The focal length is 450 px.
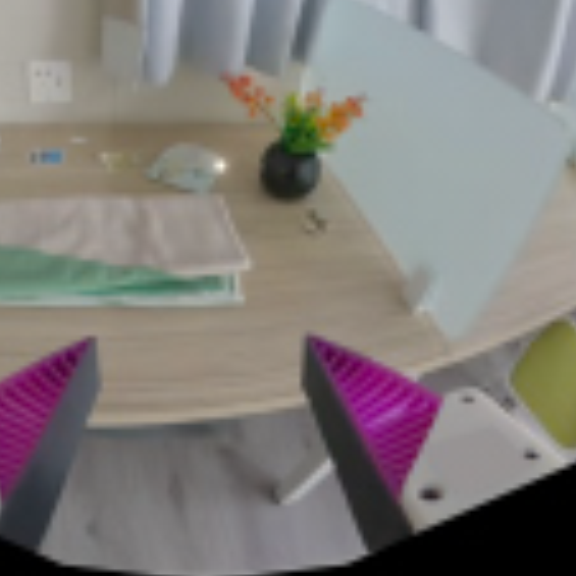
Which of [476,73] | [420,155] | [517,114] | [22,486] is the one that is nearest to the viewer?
[22,486]

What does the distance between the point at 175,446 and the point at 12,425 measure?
125.5cm

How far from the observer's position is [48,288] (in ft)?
1.54

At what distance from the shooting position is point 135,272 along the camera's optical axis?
52.6 centimetres

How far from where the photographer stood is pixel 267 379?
1.647 feet

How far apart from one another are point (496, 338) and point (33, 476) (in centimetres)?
67.9

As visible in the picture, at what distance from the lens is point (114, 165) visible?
70.2cm

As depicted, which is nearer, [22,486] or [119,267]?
[22,486]

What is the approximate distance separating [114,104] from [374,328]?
63.8 centimetres

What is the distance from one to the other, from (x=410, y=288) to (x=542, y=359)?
0.77 m

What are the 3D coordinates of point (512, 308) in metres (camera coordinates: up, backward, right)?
(-0.057, -0.698, 0.386)

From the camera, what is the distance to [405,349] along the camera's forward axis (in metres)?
0.58

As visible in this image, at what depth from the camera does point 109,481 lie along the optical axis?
1.10m

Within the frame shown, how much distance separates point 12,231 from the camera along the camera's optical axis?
0.51 metres

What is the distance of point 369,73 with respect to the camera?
65.6 centimetres

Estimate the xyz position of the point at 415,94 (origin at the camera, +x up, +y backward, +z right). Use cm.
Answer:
(26.1, -57.6, 19.1)

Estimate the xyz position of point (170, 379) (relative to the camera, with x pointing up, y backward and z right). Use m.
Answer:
(-0.103, -0.467, -0.121)

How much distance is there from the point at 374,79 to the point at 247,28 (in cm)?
22.9

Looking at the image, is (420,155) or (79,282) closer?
(79,282)

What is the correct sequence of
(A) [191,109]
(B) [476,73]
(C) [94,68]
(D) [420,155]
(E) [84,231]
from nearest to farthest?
(B) [476,73], (E) [84,231], (D) [420,155], (C) [94,68], (A) [191,109]

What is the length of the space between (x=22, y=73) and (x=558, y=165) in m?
0.87

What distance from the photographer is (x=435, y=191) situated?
0.58 m

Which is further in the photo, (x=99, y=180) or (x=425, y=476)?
(x=99, y=180)
